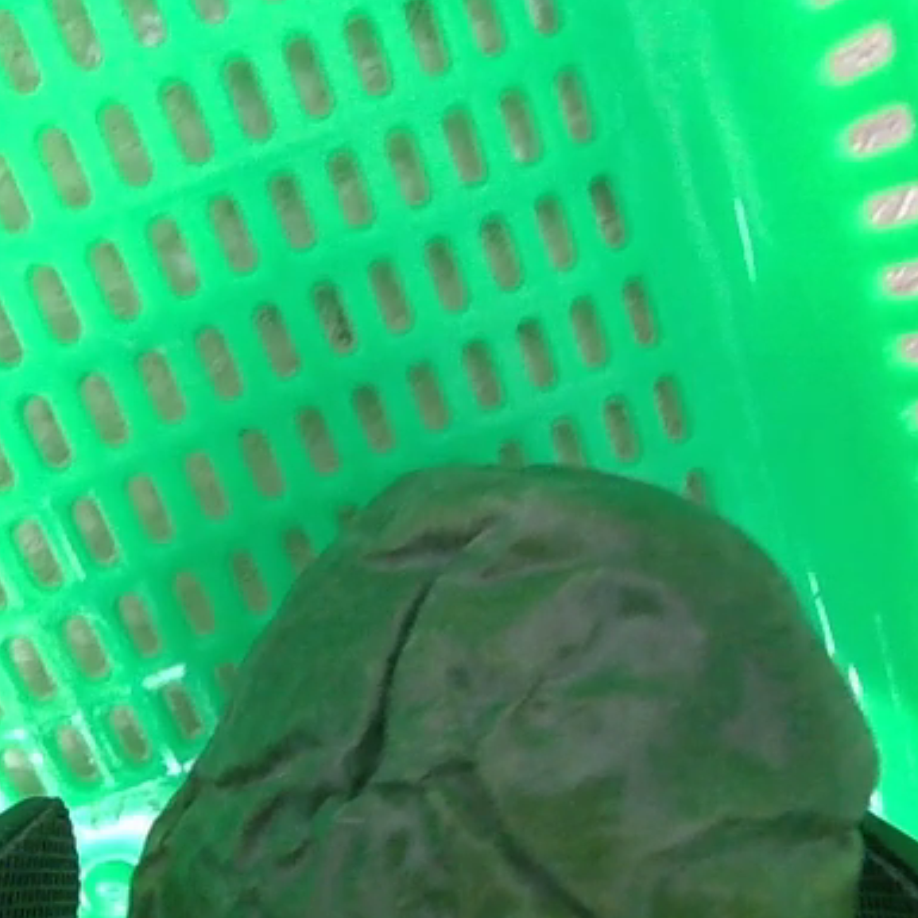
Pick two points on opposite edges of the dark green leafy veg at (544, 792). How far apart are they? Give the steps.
True size ~ 6.3 cm
Edges: (180, 792), (869, 792)
Apparent size = 869 - 180 = 689 px
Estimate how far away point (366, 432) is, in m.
0.106
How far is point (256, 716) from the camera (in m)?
0.087
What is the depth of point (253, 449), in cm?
10.5
